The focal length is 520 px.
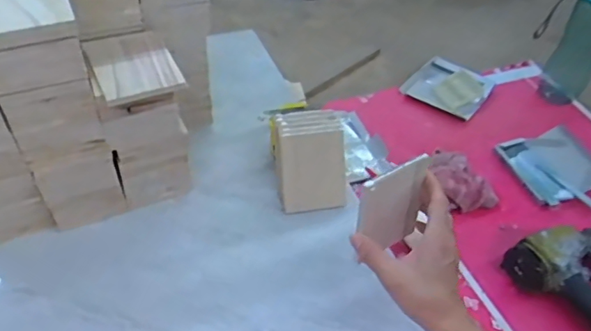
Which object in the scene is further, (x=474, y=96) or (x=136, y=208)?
(x=474, y=96)

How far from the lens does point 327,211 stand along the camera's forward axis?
717mm

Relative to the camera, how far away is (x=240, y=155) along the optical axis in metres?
0.806

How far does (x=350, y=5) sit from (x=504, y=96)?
42.9cm

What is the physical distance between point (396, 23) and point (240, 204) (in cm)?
66.7

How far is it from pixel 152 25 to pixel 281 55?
0.380 m

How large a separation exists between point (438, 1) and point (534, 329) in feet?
2.788

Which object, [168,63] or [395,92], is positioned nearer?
[168,63]

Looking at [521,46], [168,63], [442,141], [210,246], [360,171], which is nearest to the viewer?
[168,63]

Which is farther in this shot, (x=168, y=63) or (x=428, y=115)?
(x=428, y=115)

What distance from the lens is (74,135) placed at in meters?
0.594

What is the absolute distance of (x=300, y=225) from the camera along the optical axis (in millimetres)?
704

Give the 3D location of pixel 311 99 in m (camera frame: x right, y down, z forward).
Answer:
(0.029, -0.119, 0.941)

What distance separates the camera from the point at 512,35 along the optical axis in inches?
47.02

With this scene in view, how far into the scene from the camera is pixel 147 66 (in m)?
0.598

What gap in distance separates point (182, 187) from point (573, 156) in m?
0.615

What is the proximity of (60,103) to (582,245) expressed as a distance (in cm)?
65.3

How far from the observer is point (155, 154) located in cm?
66.0

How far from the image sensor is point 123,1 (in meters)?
0.628

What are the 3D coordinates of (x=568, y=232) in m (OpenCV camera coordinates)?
(0.354, 0.087, 0.678)

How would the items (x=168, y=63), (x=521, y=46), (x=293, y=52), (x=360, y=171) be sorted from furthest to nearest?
1. (x=521, y=46)
2. (x=293, y=52)
3. (x=360, y=171)
4. (x=168, y=63)

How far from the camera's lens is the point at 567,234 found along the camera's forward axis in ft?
2.211

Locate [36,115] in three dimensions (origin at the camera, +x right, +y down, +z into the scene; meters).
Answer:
(-0.276, -0.054, 0.556)
